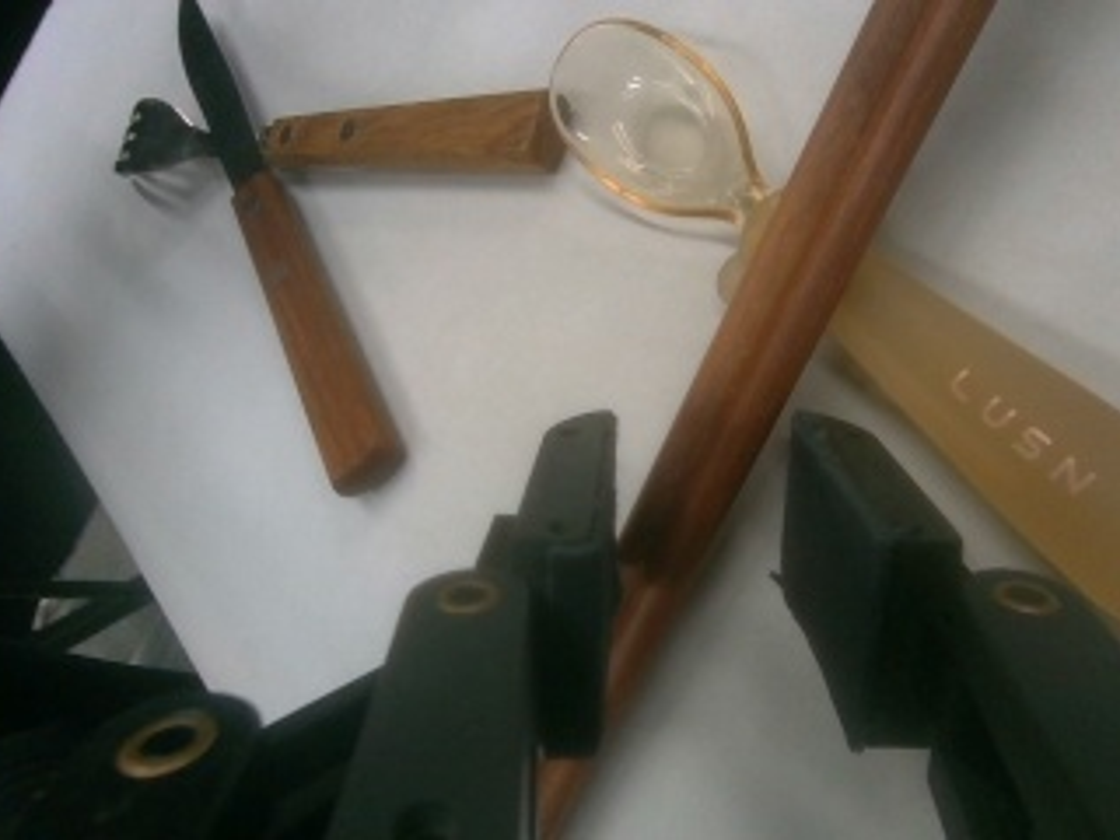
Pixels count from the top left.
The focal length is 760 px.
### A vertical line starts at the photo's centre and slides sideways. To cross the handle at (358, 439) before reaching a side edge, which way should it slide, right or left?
left

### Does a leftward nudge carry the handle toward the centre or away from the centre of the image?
away from the centre

